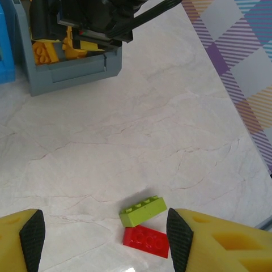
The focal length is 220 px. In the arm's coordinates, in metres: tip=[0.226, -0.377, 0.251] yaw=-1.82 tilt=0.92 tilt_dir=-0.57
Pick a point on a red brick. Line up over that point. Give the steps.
Red brick: at (146, 239)
Going straight down, the gripper lands at: (38, 227)
Offset right in the picture: about 0.148 m
Offset up in the picture: about -0.016 m
Picture right, in the arm's axes = (cos(yaw), sin(yaw)) = (cos(-1.82), sin(-1.82)) = (-0.247, -0.969)
Picture up, in the arm's axes = (-sin(yaw), cos(yaw)) = (0.969, -0.247)
Move = offset right * picture right + offset up * picture up = 0.148 * (-0.247, -0.969) + (-0.016) * (0.969, -0.247) = (-0.052, -0.139) m
Goal = tip + move = (0.226, -0.377) + (-0.052, -0.139) = (0.174, -0.516) m
Distance to move = sqrt((-0.052)^2 + (-0.139)^2) = 0.148 m
Lined up already (within 0.02 m)? 0.148 >= 0.02, so no
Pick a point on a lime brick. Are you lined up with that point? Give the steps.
Lime brick: at (143, 211)
Going straight down, the gripper lands at: (38, 227)
Offset right in the picture: about 0.138 m
Offset up in the picture: about 0.022 m
Picture right, in the arm's axes = (cos(yaw), sin(yaw)) = (cos(-1.82), sin(-1.82)) = (-0.247, -0.969)
Picture up, in the arm's axes = (-sin(yaw), cos(yaw)) = (0.969, -0.247)
Move = offset right * picture right + offset up * picture up = 0.138 * (-0.247, -0.969) + 0.022 * (0.969, -0.247) = (-0.013, -0.139) m
Goal = tip + move = (0.226, -0.377) + (-0.013, -0.139) = (0.213, -0.516) m
Distance to move = sqrt((-0.013)^2 + (-0.139)^2) = 0.140 m
Lined up (within 0.02 m)? 0.140 >= 0.02, so no
